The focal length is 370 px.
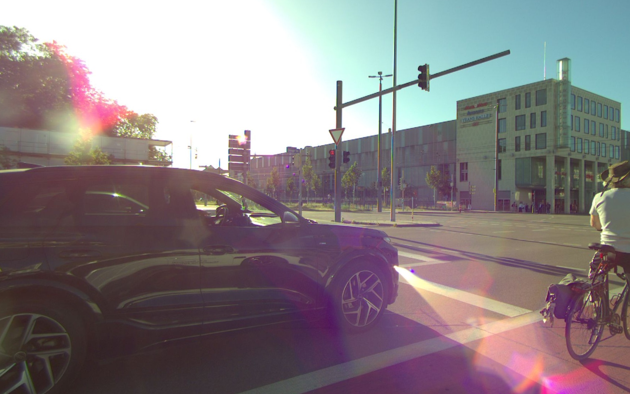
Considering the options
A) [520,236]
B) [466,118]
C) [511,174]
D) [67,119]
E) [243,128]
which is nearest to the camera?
[520,236]

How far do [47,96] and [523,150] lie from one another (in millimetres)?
75180

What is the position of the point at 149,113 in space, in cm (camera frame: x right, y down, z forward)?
(-2951, -1421, 6625)

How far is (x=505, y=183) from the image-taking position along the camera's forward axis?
214ft

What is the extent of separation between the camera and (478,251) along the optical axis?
9414 mm

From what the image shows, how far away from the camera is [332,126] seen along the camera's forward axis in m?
16.3

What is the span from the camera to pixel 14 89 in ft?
150

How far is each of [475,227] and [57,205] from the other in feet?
52.6

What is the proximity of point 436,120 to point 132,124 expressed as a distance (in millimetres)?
58542

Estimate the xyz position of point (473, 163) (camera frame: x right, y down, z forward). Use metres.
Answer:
(30.34, -6.26, 70.22)

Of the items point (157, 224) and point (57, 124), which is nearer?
point (157, 224)

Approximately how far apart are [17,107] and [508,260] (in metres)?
61.0

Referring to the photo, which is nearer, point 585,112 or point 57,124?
point 57,124

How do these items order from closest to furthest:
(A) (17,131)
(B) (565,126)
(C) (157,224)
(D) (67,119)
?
(C) (157,224), (A) (17,131), (D) (67,119), (B) (565,126)

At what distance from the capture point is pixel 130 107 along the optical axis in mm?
66114

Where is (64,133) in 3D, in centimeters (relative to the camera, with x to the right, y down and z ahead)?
(-2800, -689, 4174)

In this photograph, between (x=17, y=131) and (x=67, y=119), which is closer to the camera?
(x=17, y=131)

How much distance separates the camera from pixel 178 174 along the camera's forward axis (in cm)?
324

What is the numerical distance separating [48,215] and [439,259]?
23.8ft

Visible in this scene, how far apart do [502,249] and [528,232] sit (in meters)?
6.02

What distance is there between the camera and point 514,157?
6390cm

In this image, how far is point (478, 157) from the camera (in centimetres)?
6935

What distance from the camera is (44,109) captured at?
50121mm
